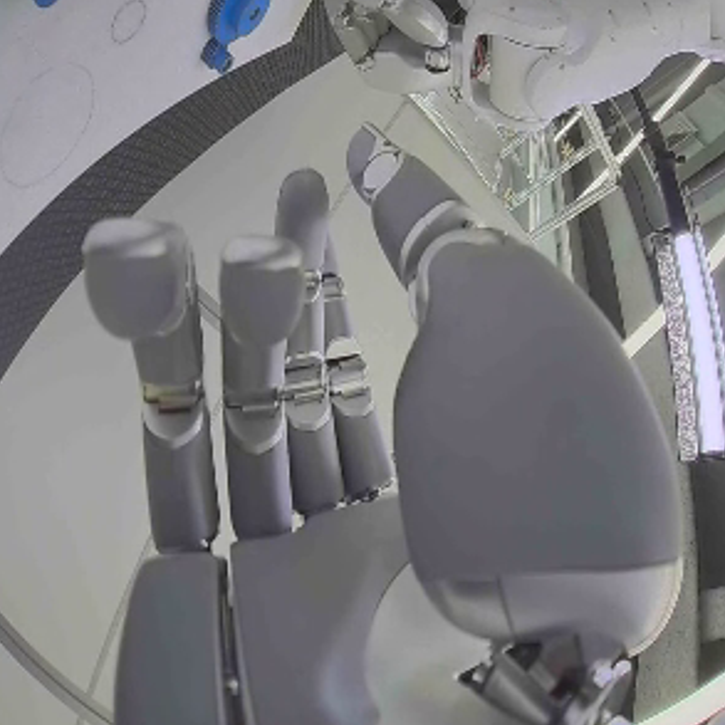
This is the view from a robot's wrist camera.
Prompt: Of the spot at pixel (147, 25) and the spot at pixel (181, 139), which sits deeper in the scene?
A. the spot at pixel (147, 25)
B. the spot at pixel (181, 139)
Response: B.

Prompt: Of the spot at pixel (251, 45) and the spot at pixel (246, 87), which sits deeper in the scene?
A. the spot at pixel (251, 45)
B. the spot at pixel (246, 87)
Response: B.

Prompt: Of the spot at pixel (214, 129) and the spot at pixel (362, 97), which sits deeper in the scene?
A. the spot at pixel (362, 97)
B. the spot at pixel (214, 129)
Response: A.

